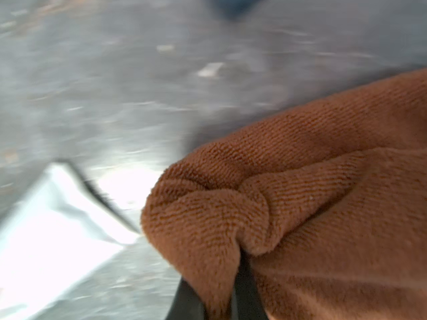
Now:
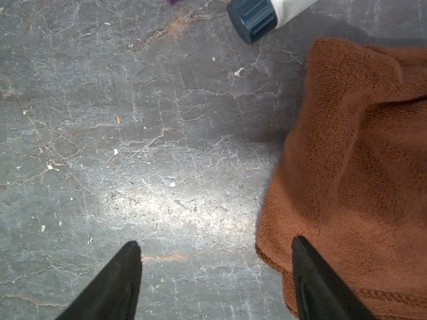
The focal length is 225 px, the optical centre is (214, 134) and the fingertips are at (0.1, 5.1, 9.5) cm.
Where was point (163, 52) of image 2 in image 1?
[72, 37]
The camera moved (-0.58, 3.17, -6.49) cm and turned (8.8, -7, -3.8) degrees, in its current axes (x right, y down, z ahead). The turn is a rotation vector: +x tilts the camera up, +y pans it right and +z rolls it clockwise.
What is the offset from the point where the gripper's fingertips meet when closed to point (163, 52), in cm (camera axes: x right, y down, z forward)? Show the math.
Same point in image 1: (72, 37)
Lens distortion: small
Corrected for the turn = (72, 37) rotated by (-8.8, 7, 3.8) degrees = (119, 73)
Disparity in x = 119 − 163 = -44 px
Pixels from centre = 119 − 214 = -95 px
Depth = (focal length × move right − pixels from centre × move ahead) ÷ disparity = (225 × (-0.58) − (-95) × (-6.49)) ÷ (-44) = (-130.5 − 616.55) ÷ (-44) = -747.05 ÷ (-44) = 17.0 cm
Right of the camera ≈ -3.9 cm
Down from the camera ≈ -5.8 cm
From the fingertips = (right, down, depth) − fingertips = (-3.9, -5.8, 17.0) − (0.1, 5.1, 9.5) = (-4.0, -10.9, 7.5) cm
Between the fingers? no
